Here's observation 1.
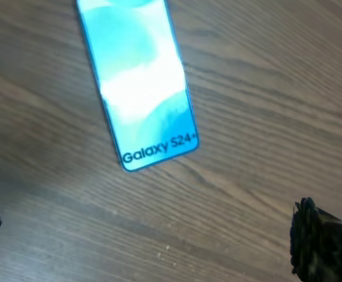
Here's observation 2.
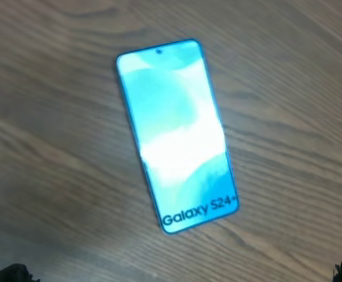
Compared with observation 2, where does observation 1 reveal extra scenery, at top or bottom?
bottom
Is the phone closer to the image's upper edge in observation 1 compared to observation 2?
yes
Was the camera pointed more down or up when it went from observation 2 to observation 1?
down
